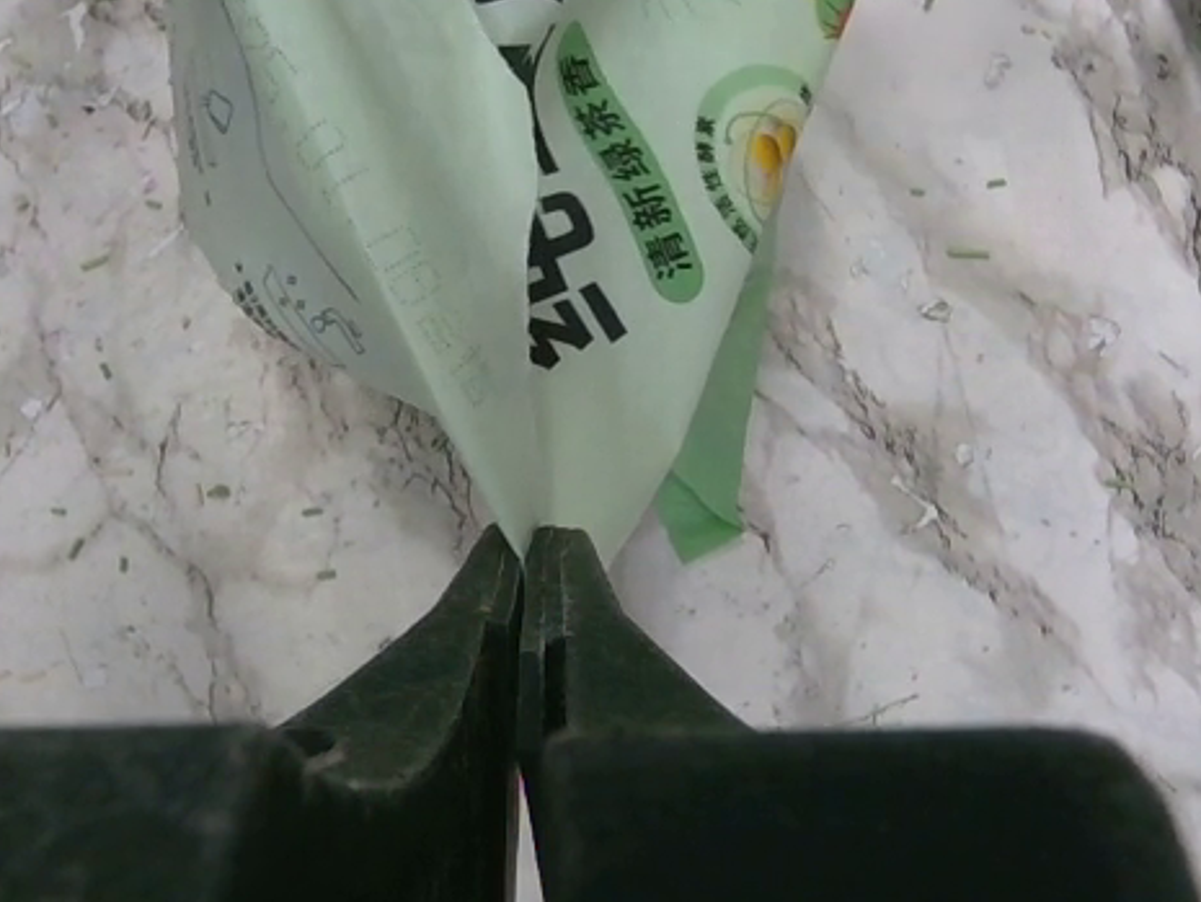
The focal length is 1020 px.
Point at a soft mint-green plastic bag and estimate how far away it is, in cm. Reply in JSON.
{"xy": [504, 42], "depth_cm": 15.9}
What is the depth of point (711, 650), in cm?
27.1
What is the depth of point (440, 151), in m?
0.143
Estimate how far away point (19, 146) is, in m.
0.322
